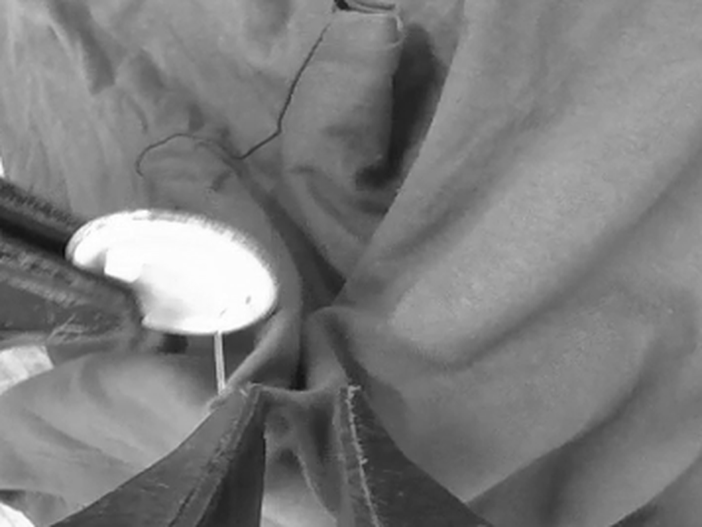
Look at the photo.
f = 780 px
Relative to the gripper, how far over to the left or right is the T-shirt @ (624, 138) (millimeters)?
72 millimeters to the right
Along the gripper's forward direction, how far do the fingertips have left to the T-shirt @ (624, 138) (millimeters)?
60 millimeters
